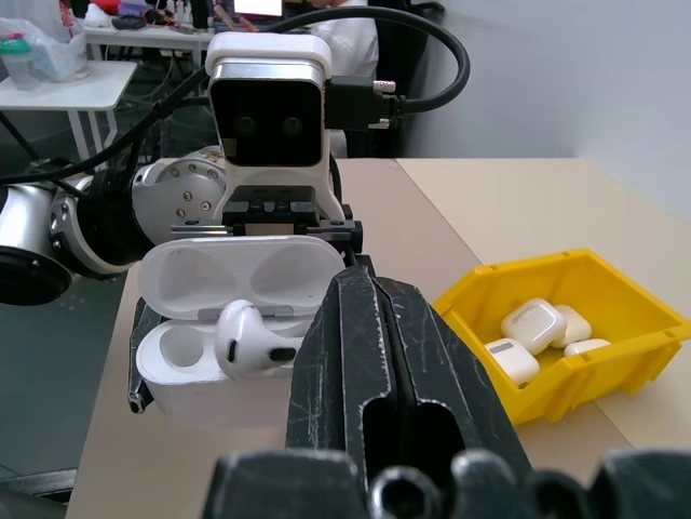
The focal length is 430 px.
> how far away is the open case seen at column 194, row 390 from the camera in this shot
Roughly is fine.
0.12 metres
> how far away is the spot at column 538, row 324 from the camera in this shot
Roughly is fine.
0.38 metres
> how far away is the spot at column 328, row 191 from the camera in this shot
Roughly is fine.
0.19 metres
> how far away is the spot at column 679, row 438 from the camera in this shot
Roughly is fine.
0.34 metres
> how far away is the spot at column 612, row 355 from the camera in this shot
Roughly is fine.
0.30 metres
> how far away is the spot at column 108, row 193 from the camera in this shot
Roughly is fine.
0.26 metres
